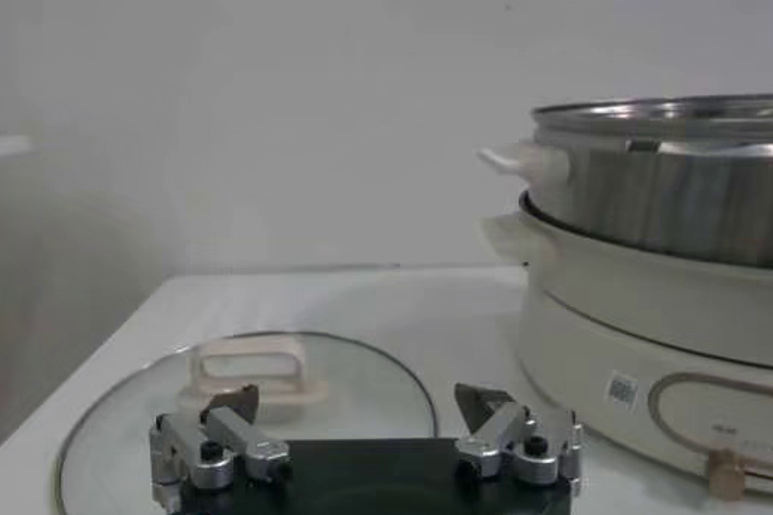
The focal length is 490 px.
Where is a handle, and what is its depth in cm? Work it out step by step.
Position in the image: (538, 162)
Opposite edges: (486, 162), (568, 162)
Size in the image = 568 − 486 = 82 px
Physical size ≈ 5.4 cm
Depth = focal length × physical size ÷ size in the image = 490 × 5.4 ÷ 82 = 32.3 cm
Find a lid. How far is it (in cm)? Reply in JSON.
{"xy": [339, 392], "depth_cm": 41.6}
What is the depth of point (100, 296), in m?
0.741
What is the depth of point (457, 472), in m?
0.149
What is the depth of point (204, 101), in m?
0.631
